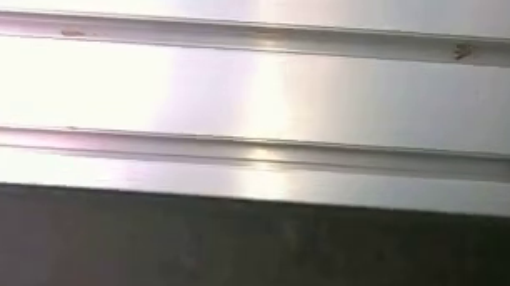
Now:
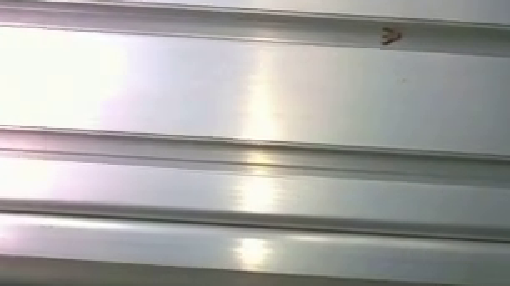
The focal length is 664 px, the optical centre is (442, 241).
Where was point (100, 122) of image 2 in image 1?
[200, 128]
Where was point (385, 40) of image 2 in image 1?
[456, 56]
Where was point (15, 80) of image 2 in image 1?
[124, 90]
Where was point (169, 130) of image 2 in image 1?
[261, 135]
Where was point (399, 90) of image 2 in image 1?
[466, 101]
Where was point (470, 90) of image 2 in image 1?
out of view
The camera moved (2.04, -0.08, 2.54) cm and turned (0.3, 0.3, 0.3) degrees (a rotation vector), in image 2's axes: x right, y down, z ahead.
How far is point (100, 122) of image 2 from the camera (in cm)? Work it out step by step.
Same point in image 1: (200, 128)
Lens distortion: small
Without the rotation = (200, 128) rotated by (-0.3, -0.3, -0.3) degrees = (196, 133)
Parallax in x = 196 - 100 = 96 px
Pixels from centre = 196 - 442 = -246 px
Depth = (focal length * move right - pixels from centre * move ahead) / parallax = (664 * 2.04 - (-246) * 2.54) / 96 = (1354.56 - (-624.84)) / 96 = 1979.4 / 96 = 20.6 cm
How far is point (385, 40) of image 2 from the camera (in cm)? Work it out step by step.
Same point in image 1: (456, 56)
Lens distortion: small
Without the rotation = (456, 56) rotated by (-0.3, -0.3, -0.3) degrees = (452, 60)
Parallax in x = 452 - 385 = 67 px
Pixels from centre = 452 - 442 = 10 px
Depth = (focal length * move right - pixels from centre * move ahead) / parallax = (664 * 2.04 - 10 * 2.54) / 67 = (1354.56 - 25.4) / 67 = 1329.16 / 67 = 19.8 cm
